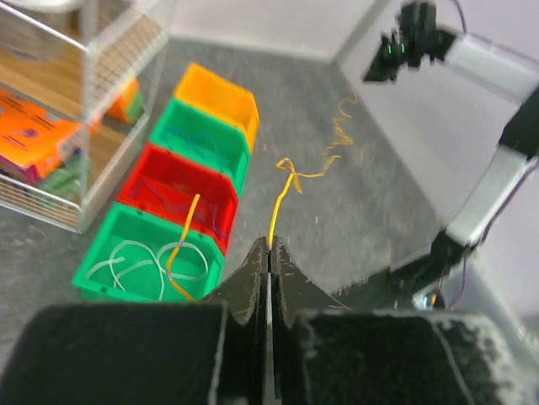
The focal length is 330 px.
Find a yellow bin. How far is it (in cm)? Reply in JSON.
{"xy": [206, 92], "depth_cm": 69.7}
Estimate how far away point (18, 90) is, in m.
0.272
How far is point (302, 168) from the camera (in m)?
0.780
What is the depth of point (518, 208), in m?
0.854
